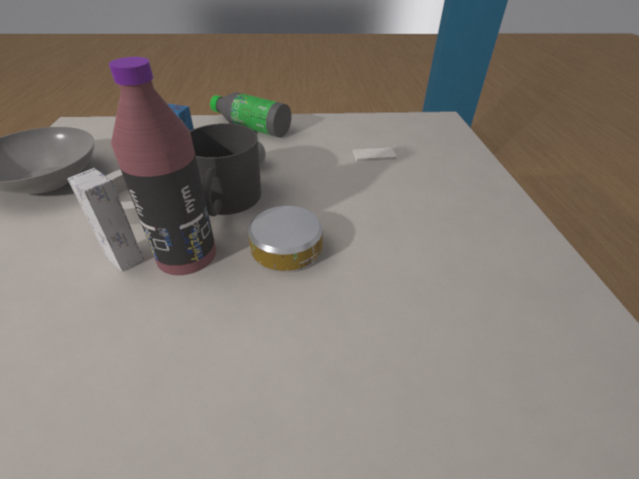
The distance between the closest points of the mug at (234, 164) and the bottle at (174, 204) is 6 mm.
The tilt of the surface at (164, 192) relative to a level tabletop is 90°.
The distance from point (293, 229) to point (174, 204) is 128 mm.
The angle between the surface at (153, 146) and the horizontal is 63°.
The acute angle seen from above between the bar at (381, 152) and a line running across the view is 7°.
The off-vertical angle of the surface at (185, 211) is 0°.
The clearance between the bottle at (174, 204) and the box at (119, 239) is 13 mm.
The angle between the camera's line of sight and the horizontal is 41°.
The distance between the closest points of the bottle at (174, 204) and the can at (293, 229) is 40 mm.
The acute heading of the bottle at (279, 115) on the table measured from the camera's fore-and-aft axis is 61°.
